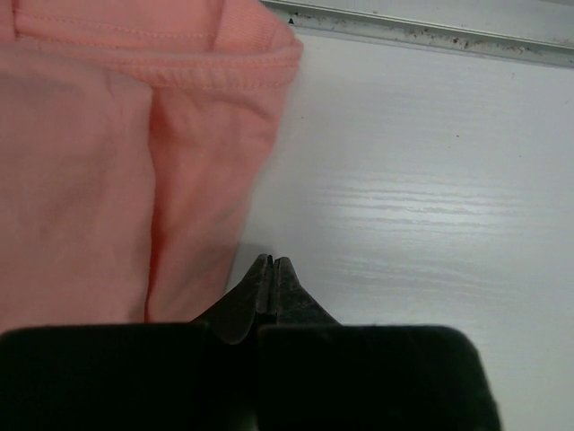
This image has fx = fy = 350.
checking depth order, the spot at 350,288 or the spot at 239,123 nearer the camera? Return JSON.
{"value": "spot at 239,123"}
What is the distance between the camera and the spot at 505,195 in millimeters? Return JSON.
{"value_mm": 168}
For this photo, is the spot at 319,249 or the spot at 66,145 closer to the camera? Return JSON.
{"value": "spot at 66,145"}
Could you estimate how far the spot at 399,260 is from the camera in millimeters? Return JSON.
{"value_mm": 166}
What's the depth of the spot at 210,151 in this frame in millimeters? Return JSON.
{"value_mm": 138}
